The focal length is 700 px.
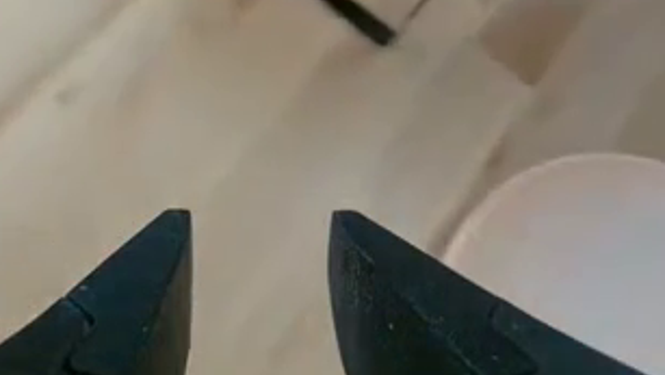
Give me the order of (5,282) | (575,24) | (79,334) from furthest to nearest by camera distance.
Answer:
(575,24)
(5,282)
(79,334)

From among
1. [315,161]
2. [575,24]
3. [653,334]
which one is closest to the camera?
[315,161]

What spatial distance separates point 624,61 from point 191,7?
224mm

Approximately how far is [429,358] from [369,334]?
1.6 cm

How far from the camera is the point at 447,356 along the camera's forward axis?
7.1 centimetres

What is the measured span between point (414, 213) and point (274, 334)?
85 mm

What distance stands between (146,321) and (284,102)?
0.878ft

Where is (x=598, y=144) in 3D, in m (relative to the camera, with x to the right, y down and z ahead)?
(0.128, -0.022, 0.370)

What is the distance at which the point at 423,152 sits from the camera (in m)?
0.343

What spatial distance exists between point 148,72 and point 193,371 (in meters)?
0.134

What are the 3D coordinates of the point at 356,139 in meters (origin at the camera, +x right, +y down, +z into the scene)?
(0.010, -0.023, 0.335)

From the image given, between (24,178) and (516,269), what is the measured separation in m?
0.224

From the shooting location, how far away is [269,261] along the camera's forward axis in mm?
311

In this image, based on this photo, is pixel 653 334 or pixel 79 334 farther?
pixel 653 334

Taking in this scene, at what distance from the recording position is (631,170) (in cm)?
36.8

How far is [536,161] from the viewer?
358 mm

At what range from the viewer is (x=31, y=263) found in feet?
0.927

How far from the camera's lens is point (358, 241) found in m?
0.095

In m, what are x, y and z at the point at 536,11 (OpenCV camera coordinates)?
(0.104, -0.092, 0.379)

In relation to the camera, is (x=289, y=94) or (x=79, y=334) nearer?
(x=79, y=334)

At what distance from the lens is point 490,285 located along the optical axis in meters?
0.335

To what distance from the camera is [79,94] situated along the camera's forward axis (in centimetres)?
30.4
